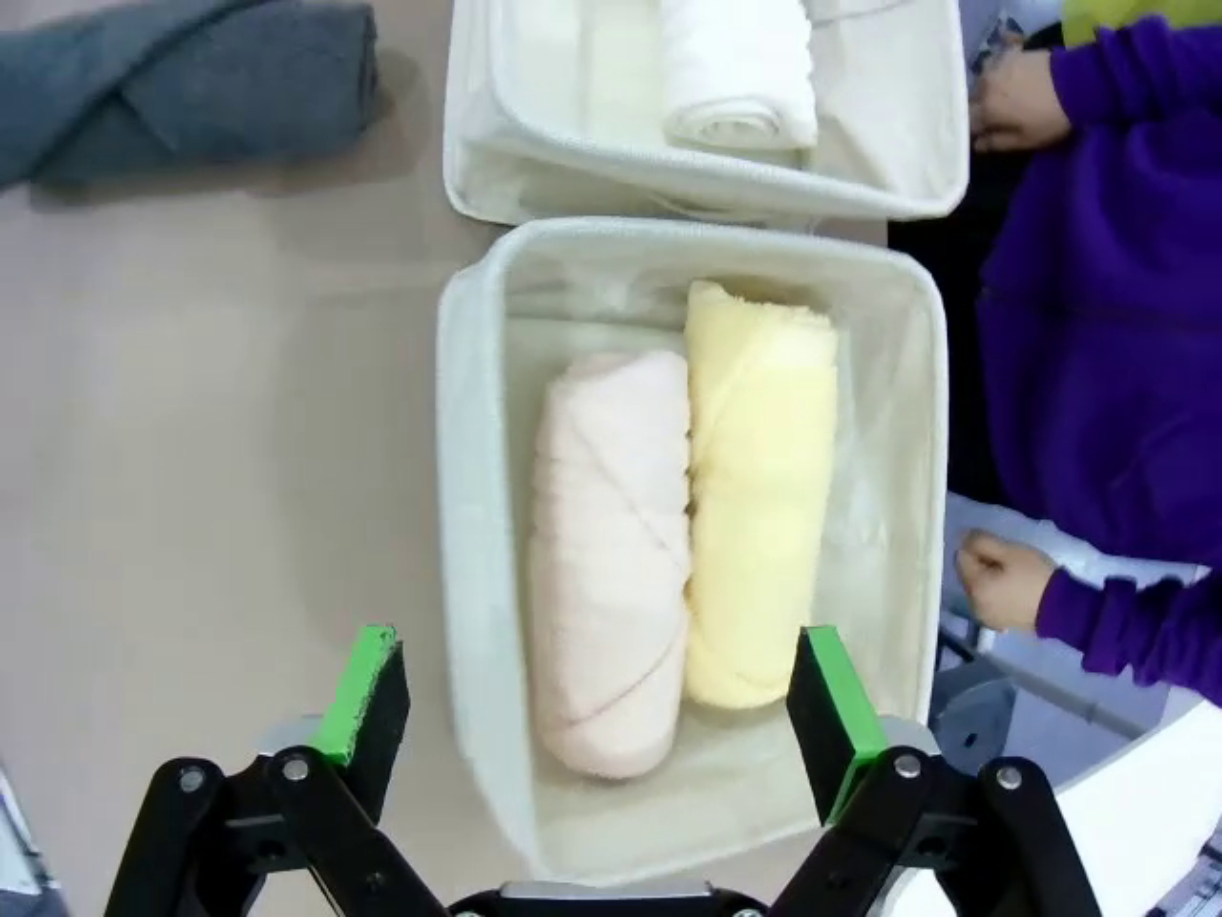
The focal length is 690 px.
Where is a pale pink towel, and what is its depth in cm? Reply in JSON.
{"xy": [608, 554], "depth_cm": 32.0}
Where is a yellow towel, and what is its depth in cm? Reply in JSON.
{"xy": [758, 488], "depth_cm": 32.6}
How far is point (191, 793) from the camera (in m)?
0.079
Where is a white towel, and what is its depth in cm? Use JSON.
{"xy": [736, 73], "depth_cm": 29.4}
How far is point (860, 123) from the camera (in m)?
0.322
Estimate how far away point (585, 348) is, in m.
0.367
